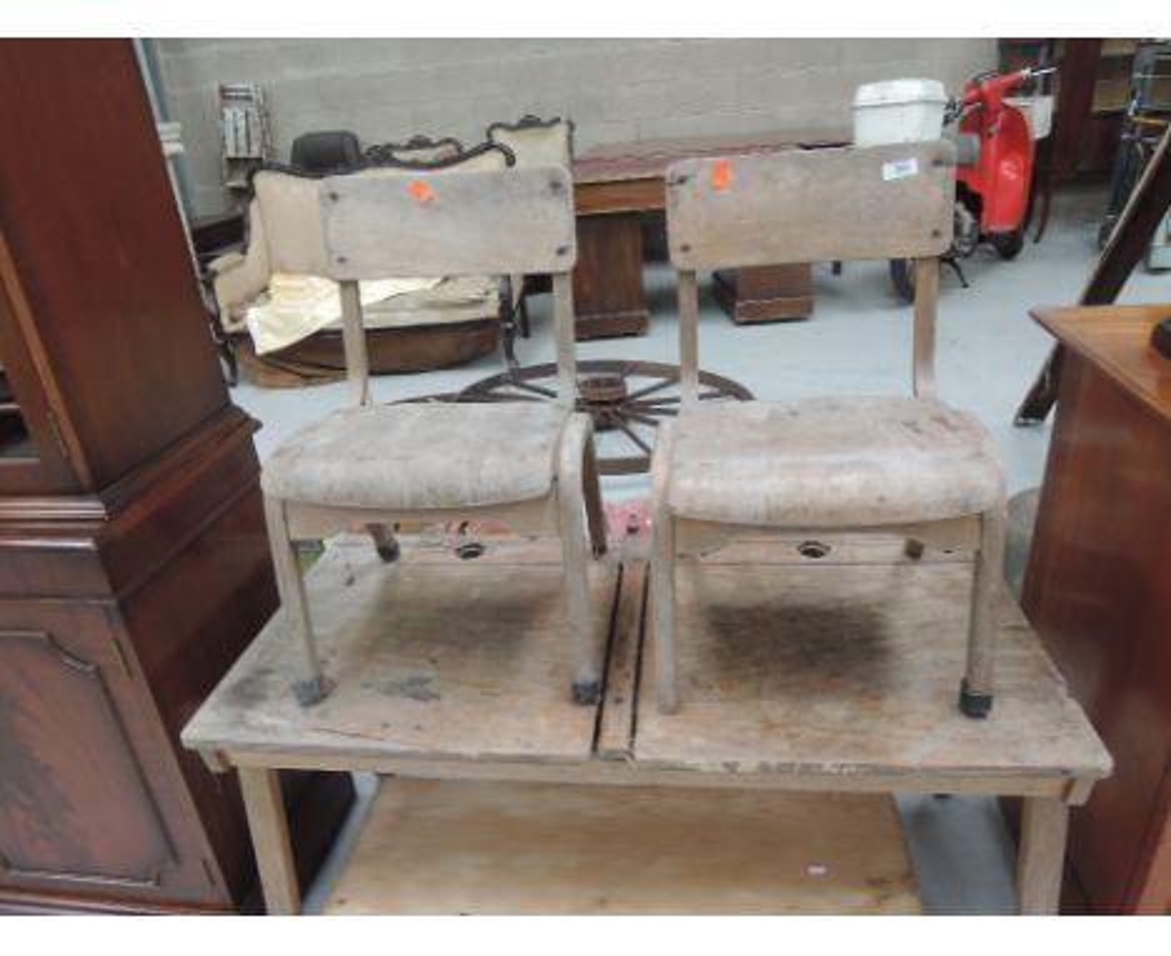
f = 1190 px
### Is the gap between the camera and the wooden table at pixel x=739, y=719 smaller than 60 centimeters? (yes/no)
no

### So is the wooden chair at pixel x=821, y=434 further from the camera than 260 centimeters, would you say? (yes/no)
no

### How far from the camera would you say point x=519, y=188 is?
145 centimeters

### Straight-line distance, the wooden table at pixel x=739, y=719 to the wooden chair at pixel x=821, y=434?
31 centimeters

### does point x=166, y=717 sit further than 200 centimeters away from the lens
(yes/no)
no

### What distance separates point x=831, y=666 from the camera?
130 centimeters

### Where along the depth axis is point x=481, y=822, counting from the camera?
147 centimeters

